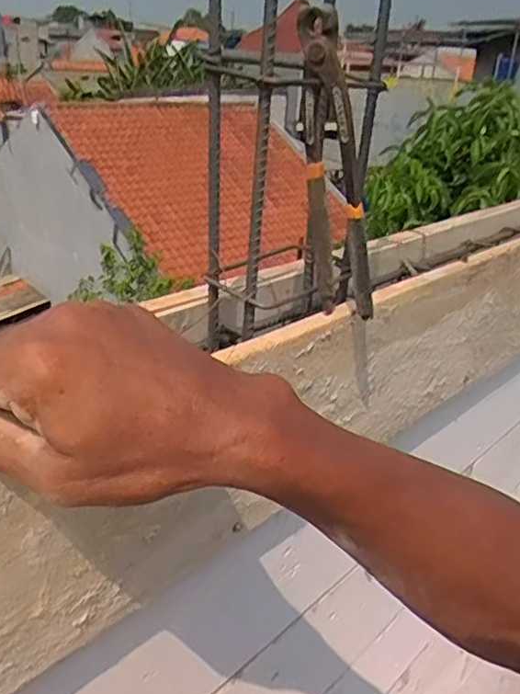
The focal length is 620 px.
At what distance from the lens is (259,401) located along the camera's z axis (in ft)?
0.89

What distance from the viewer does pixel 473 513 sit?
0.31 meters

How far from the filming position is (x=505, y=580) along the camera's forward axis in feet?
1.00

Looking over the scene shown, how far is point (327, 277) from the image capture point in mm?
495

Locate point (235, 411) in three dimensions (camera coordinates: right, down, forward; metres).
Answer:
(-0.010, 0.027, 0.264)

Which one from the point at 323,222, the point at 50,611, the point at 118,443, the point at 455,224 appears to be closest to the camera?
the point at 118,443

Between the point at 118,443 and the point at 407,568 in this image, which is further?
the point at 407,568

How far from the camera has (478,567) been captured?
0.30m

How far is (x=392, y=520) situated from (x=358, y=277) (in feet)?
0.74

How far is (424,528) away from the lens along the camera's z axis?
288mm

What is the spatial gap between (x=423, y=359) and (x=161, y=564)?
34.5 centimetres

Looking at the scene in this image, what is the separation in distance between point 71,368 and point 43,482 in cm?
4.8

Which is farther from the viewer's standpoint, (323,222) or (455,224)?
(455,224)

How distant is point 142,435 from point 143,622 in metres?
0.28

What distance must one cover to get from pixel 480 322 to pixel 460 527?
45.6cm

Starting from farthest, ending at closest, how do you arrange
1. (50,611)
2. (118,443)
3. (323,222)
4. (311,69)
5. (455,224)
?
(455,224), (323,222), (311,69), (50,611), (118,443)

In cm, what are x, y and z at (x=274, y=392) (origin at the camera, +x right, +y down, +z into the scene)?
(0.6, 2.1, 27.8)

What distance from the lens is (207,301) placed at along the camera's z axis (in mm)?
508

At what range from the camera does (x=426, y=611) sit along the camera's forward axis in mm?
313

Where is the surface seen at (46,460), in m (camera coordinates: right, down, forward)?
(-0.086, 0.045, 0.248)

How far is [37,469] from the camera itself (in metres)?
0.25

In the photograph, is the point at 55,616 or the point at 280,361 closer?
the point at 55,616

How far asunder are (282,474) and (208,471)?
3.2 cm
